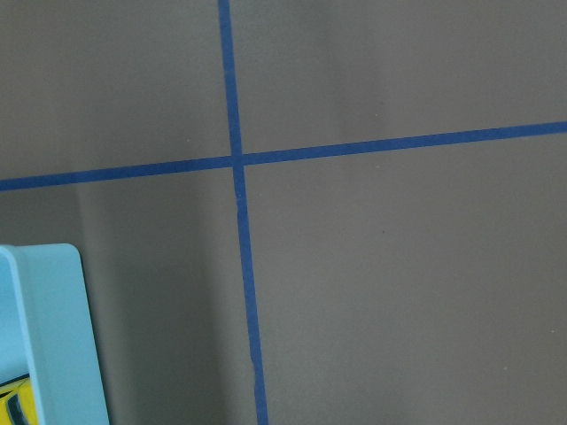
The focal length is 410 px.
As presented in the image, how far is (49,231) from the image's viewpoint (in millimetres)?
369

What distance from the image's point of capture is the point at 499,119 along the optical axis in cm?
36.7

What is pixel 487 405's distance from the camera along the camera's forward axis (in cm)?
37.8

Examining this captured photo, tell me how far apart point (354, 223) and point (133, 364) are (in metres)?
0.240

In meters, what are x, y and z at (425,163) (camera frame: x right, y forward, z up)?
(0.128, 0.369, 0.043)

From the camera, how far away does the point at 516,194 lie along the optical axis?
370mm

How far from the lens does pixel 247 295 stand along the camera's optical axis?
0.373 m

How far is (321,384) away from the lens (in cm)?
37.6

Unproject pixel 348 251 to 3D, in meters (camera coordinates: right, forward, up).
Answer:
(0.059, 0.372, -0.037)

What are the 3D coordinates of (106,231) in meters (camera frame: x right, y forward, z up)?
(-0.160, 0.369, -0.019)

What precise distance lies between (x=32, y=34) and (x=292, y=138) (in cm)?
25.0

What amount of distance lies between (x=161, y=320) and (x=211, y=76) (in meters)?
0.225

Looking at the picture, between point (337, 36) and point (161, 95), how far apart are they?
6.49 inches

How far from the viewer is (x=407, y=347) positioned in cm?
37.6

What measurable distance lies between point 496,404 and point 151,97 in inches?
16.65

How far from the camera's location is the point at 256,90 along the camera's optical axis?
36.5 centimetres

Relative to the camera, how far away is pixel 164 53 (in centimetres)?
36.4

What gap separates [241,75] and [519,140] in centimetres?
25.7
